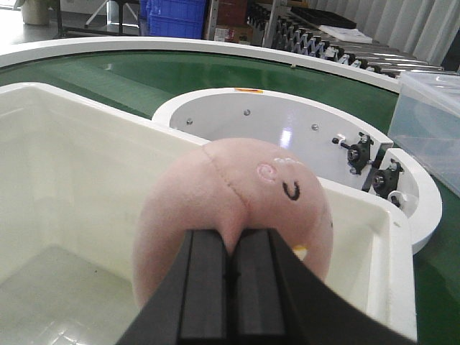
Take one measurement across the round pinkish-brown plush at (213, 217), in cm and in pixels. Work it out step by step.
Real span ~ 7.4 cm
Edges: (139, 229), (326, 200)
Apparent span = sqrt((326 - 139)**2 + (229 - 200)**2) = 189 px
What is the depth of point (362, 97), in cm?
127.2
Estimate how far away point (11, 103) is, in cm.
35.8
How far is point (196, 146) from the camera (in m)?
0.317
